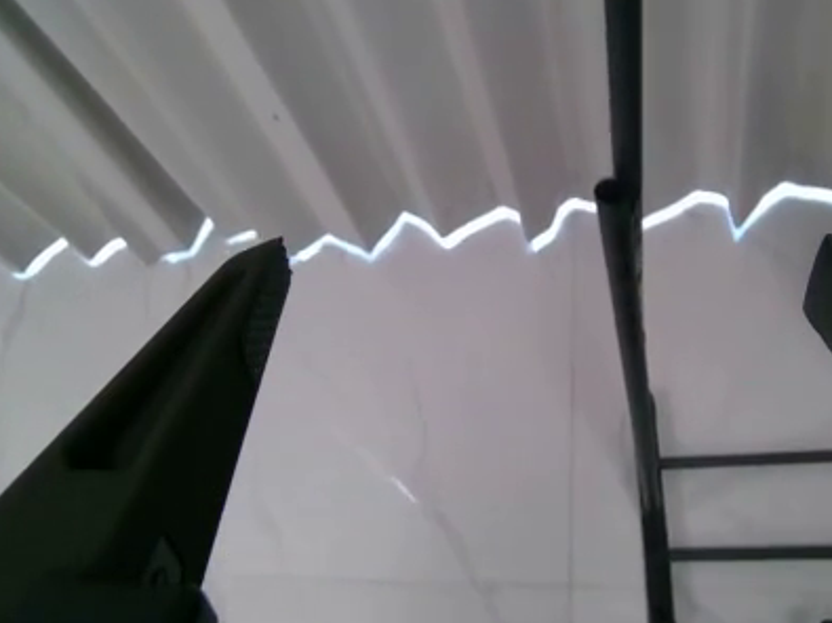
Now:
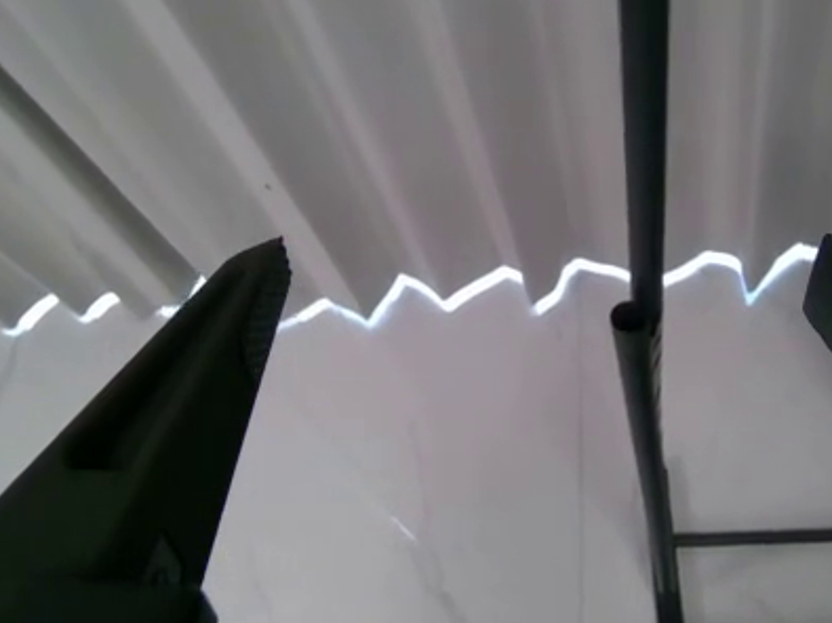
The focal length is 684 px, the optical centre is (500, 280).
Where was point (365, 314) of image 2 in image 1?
[367, 249]
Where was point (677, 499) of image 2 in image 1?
[663, 428]
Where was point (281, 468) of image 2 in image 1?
[285, 399]
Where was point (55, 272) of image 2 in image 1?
[66, 216]
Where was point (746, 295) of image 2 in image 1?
[733, 231]
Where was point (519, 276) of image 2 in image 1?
[516, 216]
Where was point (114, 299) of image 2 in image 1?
[122, 244]
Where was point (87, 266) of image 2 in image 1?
[96, 210]
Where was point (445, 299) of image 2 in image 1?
[444, 237]
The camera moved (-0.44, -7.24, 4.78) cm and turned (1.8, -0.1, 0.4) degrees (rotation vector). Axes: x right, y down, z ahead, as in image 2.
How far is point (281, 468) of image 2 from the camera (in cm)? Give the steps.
Match in image 1: (285, 399)
Lens distortion: small
Corrected for the turn = (285, 399) rotated by (-1.8, 0.1, -0.4) degrees = (286, 423)
Disparity in y = 423 − 468 = -45 px
Pixels from centre = 423 − 280 = 143 px
Depth = (focal length × move down − pixels from centre × move ahead) / disparity = (684 × (-7.24) − 143 × 4.78) / (-45) = (-4952.16 − 683.54) / (-45) = -5635.7 / (-45) = 125.2 cm
